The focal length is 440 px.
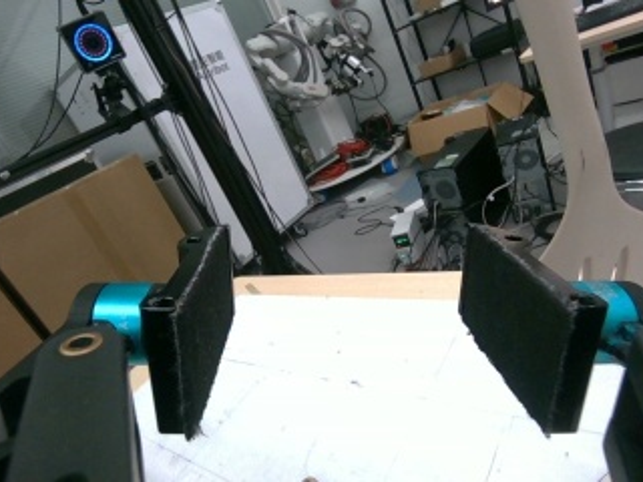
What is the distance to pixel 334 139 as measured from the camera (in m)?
3.150

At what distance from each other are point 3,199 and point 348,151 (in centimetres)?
198.6

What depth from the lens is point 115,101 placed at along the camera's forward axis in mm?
1269

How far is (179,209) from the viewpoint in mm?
2252

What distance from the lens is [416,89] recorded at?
3.220 meters

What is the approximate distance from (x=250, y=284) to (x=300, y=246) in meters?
1.770

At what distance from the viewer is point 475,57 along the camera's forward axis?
111.64 inches

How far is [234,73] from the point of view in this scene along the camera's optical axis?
238.6 cm

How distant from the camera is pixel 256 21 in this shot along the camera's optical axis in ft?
10.413

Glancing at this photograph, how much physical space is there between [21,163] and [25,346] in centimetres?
96.5

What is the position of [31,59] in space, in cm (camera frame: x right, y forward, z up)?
(-170.1, 247.1, 106.7)

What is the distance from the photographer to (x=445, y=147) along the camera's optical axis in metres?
1.815

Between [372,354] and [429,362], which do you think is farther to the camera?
[372,354]

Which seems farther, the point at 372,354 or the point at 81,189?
the point at 81,189

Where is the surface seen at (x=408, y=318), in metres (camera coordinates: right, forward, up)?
(0.093, 0.469, -0.082)

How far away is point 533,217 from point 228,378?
155.1 cm

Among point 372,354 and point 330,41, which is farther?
point 330,41
